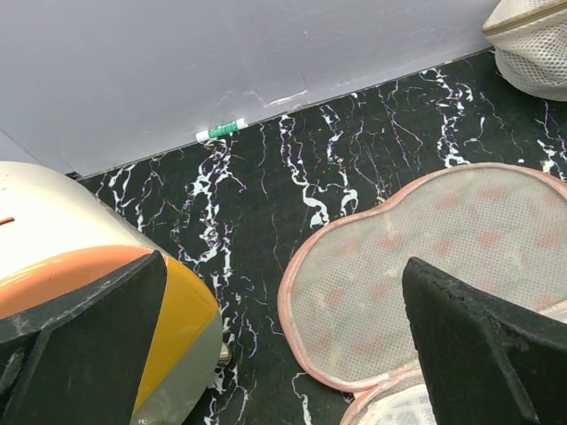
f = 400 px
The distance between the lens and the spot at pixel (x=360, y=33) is 53.8 centimetres.
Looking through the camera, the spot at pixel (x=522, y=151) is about 43.6 centimetres away.
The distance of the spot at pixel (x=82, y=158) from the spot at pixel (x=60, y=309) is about 63.1 centimetres.
